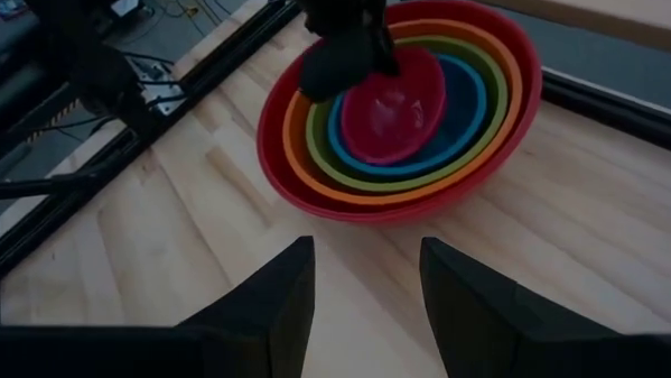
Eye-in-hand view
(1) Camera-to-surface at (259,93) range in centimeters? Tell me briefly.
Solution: About 60 cm.
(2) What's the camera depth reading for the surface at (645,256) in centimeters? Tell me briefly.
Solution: The surface at (645,256) sits about 29 cm away.
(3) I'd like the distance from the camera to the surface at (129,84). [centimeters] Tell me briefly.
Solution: 58 cm or so.
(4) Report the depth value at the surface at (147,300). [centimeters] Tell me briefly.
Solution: I'd say 46 cm.
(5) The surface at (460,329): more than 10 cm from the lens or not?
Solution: no
